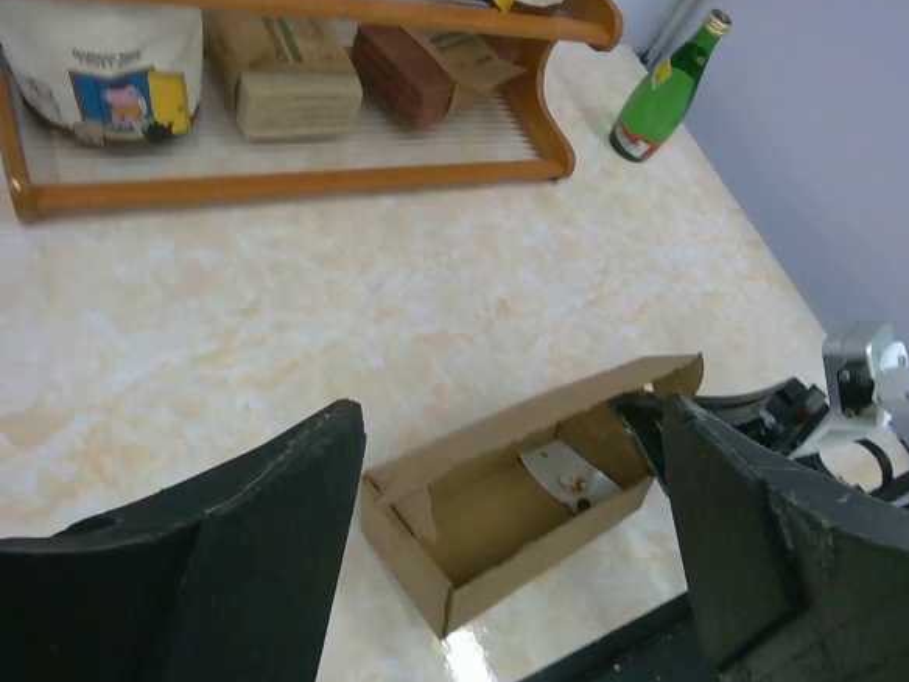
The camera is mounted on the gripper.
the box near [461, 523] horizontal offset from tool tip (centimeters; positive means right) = -3
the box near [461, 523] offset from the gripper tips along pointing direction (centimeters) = 9
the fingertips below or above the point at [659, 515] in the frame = above
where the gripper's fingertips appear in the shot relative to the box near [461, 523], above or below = above
